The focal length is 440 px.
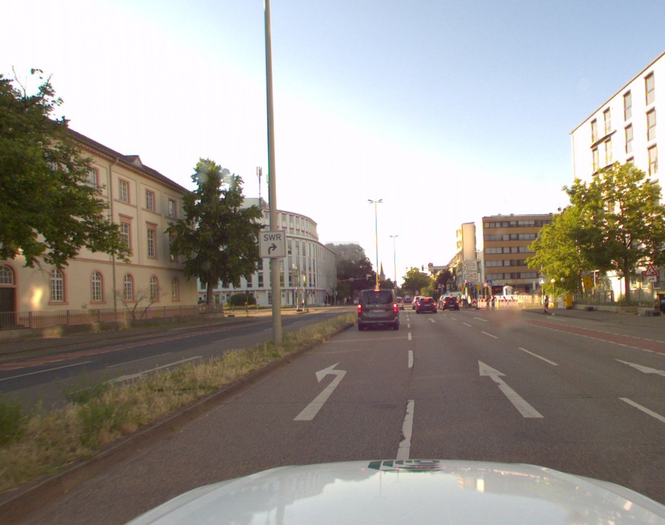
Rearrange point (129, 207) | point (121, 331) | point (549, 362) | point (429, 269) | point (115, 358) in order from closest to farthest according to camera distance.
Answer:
point (549, 362) → point (115, 358) → point (121, 331) → point (129, 207) → point (429, 269)

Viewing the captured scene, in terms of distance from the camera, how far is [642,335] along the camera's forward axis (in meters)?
13.8

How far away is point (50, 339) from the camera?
79.6 ft

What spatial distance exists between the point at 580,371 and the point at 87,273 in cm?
3371

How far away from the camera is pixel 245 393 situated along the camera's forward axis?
7349 millimetres

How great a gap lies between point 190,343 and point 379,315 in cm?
777

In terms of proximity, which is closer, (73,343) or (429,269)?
(73,343)

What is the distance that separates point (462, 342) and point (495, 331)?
4283 millimetres

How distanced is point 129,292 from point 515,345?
3388cm

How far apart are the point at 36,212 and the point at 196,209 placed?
21.0 metres

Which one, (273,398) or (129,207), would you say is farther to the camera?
(129,207)

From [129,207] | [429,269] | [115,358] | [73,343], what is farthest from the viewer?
[429,269]

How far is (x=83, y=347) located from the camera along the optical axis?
20345 millimetres

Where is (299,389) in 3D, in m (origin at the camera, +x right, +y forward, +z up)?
(-0.50, 7.46, -2.14)

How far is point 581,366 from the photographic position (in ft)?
27.0

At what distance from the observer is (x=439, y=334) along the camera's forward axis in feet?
54.9

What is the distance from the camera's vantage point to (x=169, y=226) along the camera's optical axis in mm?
41860

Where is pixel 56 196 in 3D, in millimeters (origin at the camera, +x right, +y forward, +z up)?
(-10623, 19444, 2479)

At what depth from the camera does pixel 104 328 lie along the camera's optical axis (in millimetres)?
28374

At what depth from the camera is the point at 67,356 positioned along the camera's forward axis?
53.2 feet

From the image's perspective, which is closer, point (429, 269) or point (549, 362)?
point (549, 362)

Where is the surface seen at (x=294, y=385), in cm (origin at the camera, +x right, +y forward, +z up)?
(-63, 789, -219)

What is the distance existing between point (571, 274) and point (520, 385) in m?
36.7
